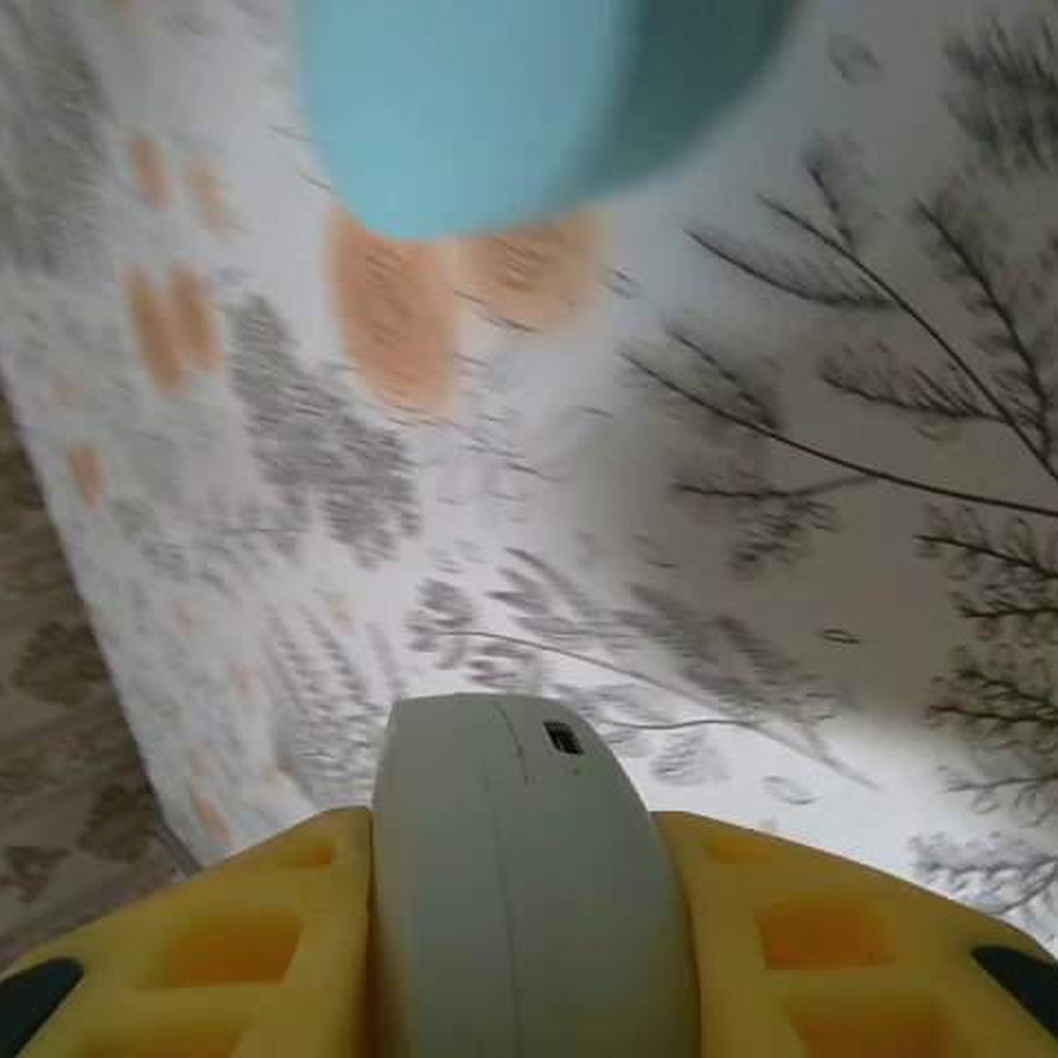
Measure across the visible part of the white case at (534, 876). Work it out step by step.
Real size ≈ 2.6 cm
Edges: (375, 876), (675, 876)
Apparent size = 675 - 375 = 300 px
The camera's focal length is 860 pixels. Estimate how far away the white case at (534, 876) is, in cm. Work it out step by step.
Depth = focal length * real size / apparent size = 860 * 2.6 / 300 = 7.5 cm
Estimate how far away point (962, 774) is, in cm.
9.4
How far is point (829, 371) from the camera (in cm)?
9.0
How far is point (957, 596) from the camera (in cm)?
8.8
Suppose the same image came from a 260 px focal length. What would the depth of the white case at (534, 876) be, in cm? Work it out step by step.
Depth = focal length * real size / apparent size = 260 * 2.6 / 300 = 2.3 cm
